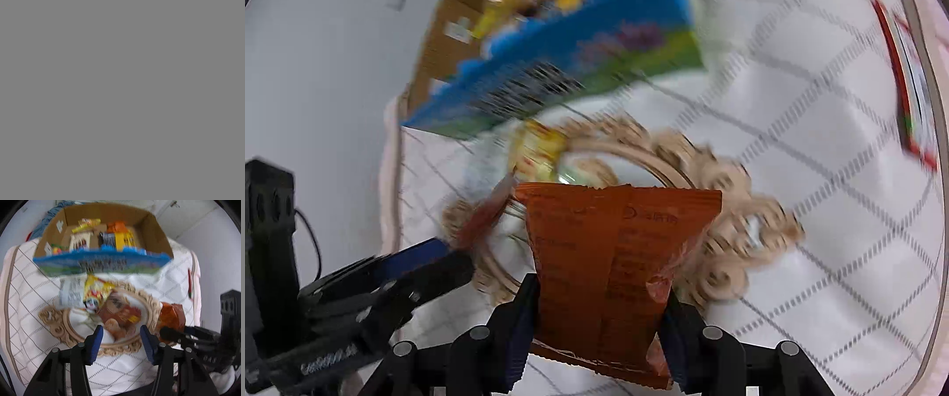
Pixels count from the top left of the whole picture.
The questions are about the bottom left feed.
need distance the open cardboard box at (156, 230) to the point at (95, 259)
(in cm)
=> I get 24.2 cm.
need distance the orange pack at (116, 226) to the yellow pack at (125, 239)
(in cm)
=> I get 8.1 cm.
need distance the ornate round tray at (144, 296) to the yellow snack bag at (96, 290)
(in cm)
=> I get 15.8 cm.
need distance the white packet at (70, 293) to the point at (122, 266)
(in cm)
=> I get 15.9 cm.
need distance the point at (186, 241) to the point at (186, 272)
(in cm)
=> I get 208.0 cm.
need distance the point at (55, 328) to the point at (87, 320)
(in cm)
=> I get 9.8 cm.
